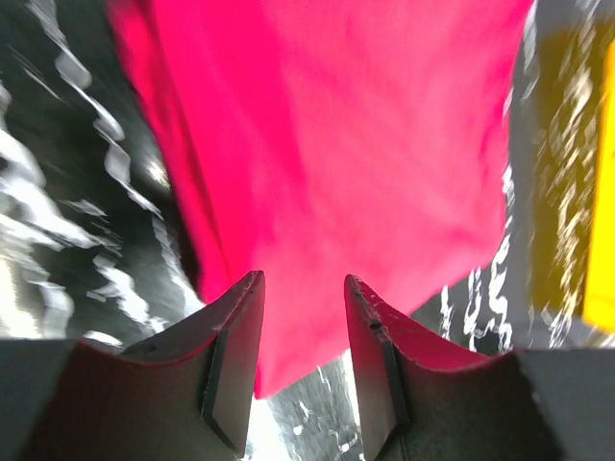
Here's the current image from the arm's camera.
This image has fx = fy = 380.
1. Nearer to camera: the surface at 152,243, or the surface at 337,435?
The surface at 152,243.
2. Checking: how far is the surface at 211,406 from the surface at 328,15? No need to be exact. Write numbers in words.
One hundred seventy-eight millimetres.
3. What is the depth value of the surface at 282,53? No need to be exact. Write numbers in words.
One hundred seventy millimetres.
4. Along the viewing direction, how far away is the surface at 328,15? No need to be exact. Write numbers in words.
One hundred eighty millimetres.
